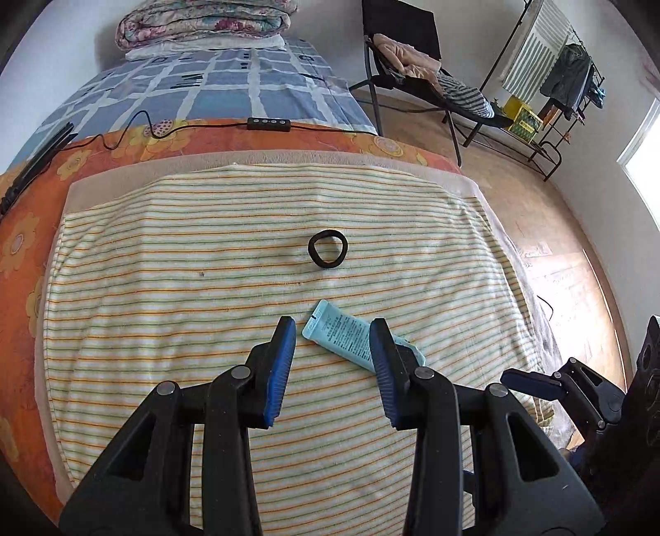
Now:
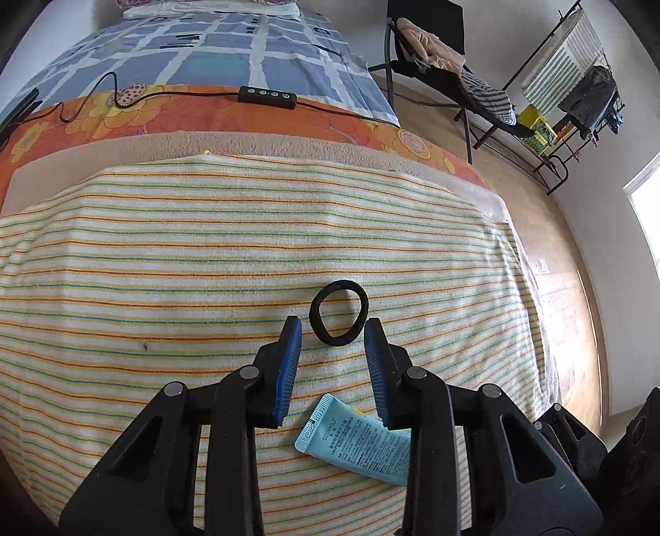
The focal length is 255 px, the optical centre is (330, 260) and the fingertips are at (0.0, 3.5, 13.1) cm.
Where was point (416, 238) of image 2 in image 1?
[383, 208]
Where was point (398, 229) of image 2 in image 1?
[369, 202]
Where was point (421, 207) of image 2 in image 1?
[388, 187]
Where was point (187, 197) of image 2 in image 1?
[225, 191]
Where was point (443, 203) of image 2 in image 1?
[407, 184]
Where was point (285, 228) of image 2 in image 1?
[290, 204]
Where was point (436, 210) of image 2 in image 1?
[401, 189]
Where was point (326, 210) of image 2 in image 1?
[316, 193]
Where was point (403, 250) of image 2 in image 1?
[373, 215]
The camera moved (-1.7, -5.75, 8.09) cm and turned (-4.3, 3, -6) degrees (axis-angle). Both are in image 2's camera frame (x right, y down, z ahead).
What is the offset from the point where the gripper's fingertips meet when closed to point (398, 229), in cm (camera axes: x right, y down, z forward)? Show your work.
In image 1: (369, 202)
Lens distortion: small
Without the rotation = (369, 202) rotated by (4.3, -3, 6) degrees = (363, 186)
Parallax in y = 186 - 229 = -43 px
Pixels from centre = 186 - 260 = -74 px
Depth = (focal length * move down - pixels from centre * move ahead) / parallax = (255 * (-5.75) - (-74) * 8.09) / (-43) = (-1466.25 - (-598.66)) / (-43) = -867.59 / (-43) = 20.2 cm
Right of the camera ~ 5.5 cm
Down from the camera ~ -2.6 cm
From the fingertips = (right, down, depth) - fingertips = (5.5, -2.6, 20.2) - (0.0, 3.5, 13.1) = (5.5, -6.1, 7.1) cm
Between the fingers? no
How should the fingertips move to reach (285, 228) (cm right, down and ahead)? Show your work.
In image 1: (290, 204)
Lens distortion: small
Without the rotation = (290, 204) rotated by (4.3, -3, 6) degrees = (283, 178)
Parallax in y = 178 - 228 = -50 px
Pixels from centre = 178 - 260 = -82 px
Depth = (focal length * move down - pixels from centre * move ahead) / parallax = (255 * (-5.75) - (-82) * 8.09) / (-50) = (-1466.25 - (-663.38)) / (-50) = -802.87 / (-50) = 16.1 cm
Right of the camera = (x - centre x) * depth / focal length = (285 - 330) * 16.1 / 255 = -2.8 cm
Down from the camera = (y - centre y) * depth / focal length = (228 - 260) * 16.1 / 255 = -2.0 cm
From the fingertips = (right, down, depth) - fingertips = (-2.8, -2.0, 16.1) - (0.0, 3.5, 13.1) = (-2.8, -5.5, 3.0) cm
Between the fingers? no
